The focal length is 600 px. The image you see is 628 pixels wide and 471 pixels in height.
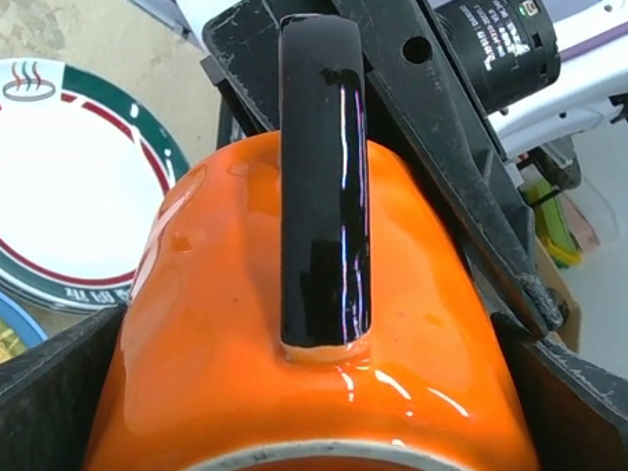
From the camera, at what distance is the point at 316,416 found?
3.28 inches

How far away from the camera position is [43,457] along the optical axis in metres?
0.103

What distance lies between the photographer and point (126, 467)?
0.087 meters

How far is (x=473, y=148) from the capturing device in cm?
18.0

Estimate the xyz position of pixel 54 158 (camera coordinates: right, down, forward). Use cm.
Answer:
(-19.1, -5.7, 44.8)

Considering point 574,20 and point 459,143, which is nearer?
point 459,143

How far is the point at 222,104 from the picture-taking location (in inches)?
25.36

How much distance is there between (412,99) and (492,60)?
0.124m

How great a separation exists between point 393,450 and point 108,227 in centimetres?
40.6

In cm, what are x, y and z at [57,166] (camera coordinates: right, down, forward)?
(-18.8, -5.1, 44.7)

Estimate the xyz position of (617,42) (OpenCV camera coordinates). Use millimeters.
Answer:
(186, -118, 353)

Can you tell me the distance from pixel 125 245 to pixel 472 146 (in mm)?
336

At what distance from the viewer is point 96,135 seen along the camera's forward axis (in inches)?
18.88

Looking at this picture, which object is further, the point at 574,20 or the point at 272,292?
the point at 574,20

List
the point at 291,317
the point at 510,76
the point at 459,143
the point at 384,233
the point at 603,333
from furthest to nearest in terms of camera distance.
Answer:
the point at 603,333, the point at 510,76, the point at 459,143, the point at 384,233, the point at 291,317

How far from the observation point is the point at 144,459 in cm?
8.6

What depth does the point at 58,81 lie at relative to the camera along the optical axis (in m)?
0.464

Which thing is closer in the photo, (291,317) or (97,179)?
(291,317)

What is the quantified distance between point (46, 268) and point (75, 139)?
11.6 cm

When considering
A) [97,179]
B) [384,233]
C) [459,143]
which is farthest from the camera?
[97,179]

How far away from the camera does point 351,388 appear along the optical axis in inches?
3.37

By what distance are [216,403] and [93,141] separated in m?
0.432

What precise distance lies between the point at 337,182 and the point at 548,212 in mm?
2567
